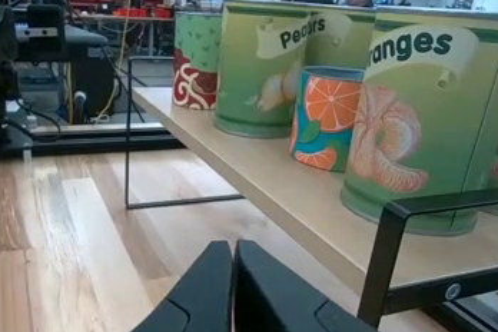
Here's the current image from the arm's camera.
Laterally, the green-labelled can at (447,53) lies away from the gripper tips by 10.4 centimetres to the right.
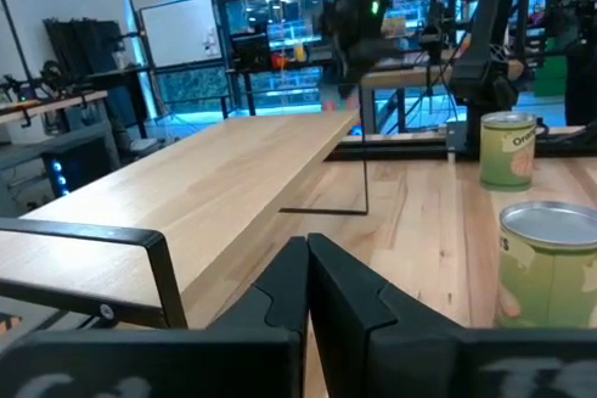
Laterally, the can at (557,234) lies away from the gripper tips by 18.8 centimetres to the right.
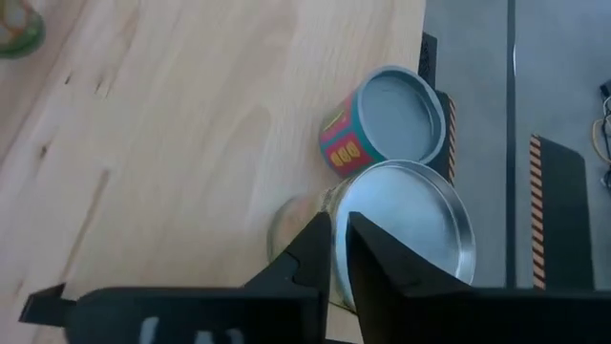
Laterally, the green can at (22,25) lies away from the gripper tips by 28.1 centimetres to the left.
